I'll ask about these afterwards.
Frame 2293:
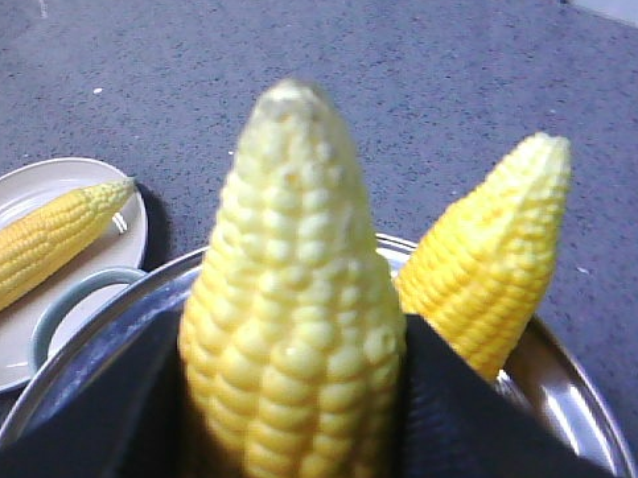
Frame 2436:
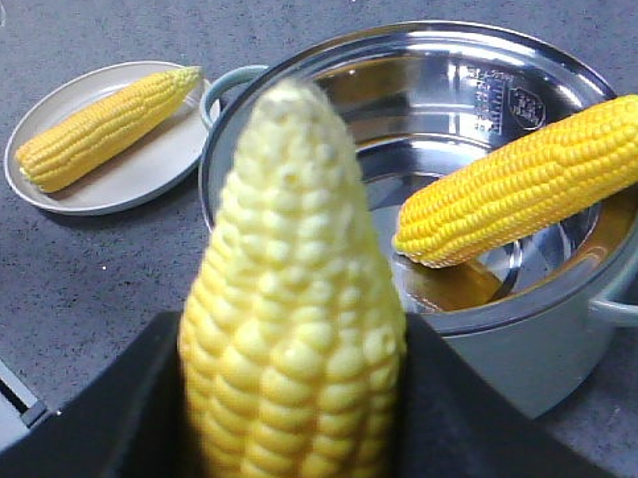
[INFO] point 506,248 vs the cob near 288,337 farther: point 506,248
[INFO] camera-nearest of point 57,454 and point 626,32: point 57,454
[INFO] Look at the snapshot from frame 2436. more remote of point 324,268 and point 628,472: point 628,472
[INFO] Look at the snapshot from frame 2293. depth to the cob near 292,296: 3.5 inches
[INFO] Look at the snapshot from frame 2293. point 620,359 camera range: 13.9 inches
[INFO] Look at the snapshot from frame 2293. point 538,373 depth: 9.0 inches
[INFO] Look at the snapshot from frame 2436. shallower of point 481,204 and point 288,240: point 288,240
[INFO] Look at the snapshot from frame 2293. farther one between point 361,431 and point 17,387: point 17,387
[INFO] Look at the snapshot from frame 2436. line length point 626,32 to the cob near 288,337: 24.2 inches
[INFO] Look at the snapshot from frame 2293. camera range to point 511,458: 3.0 inches
